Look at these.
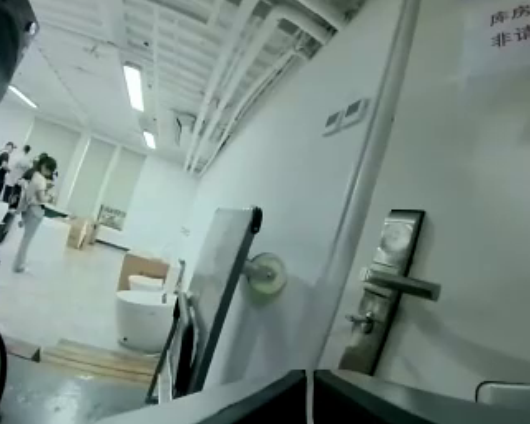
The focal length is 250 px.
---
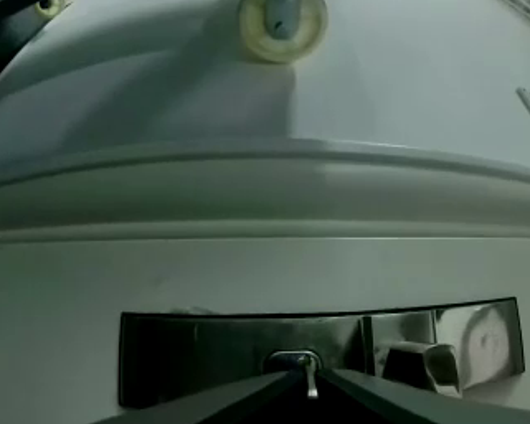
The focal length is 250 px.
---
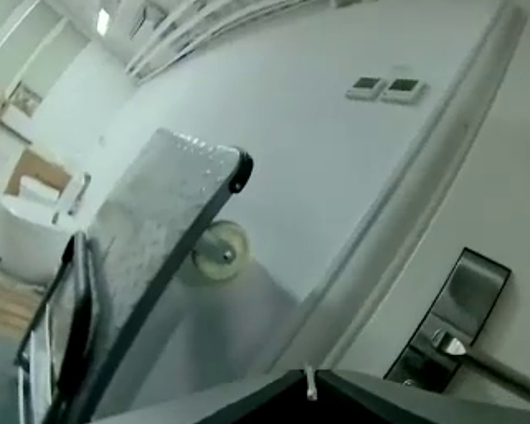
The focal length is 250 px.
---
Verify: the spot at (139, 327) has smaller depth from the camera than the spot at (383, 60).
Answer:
Yes
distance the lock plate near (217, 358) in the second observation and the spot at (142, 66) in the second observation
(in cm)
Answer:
46 cm
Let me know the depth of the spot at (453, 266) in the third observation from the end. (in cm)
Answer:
28 cm
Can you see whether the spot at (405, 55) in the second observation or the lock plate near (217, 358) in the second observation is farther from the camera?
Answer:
The spot at (405, 55) in the second observation
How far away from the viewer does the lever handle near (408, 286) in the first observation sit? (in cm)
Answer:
27 cm
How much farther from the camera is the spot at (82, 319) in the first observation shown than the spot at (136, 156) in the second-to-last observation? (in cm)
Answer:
182 cm
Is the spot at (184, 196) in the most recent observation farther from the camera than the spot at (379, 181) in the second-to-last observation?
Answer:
Yes
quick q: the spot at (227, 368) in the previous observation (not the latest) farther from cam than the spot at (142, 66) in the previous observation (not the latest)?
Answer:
No
